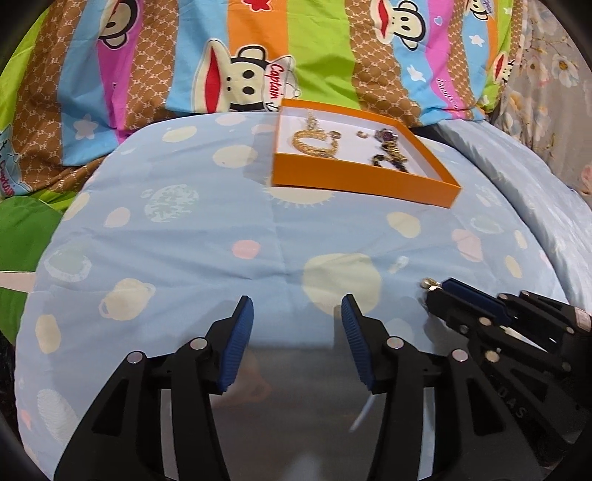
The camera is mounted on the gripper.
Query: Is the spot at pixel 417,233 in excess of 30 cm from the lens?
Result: Nope
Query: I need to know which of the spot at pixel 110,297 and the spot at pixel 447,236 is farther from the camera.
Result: The spot at pixel 447,236
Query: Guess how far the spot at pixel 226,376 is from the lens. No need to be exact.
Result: About 7 cm
